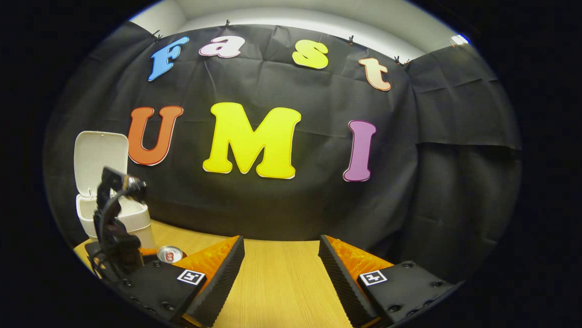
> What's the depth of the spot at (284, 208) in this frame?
around 610 millimetres
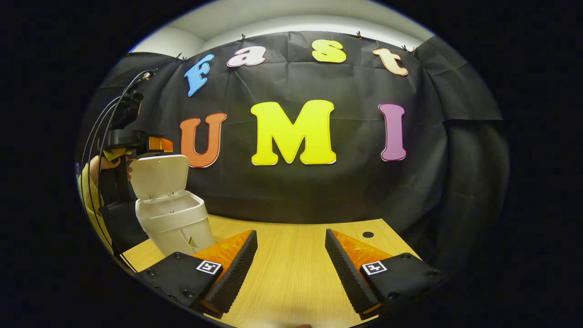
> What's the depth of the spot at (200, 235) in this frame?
around 296 millimetres
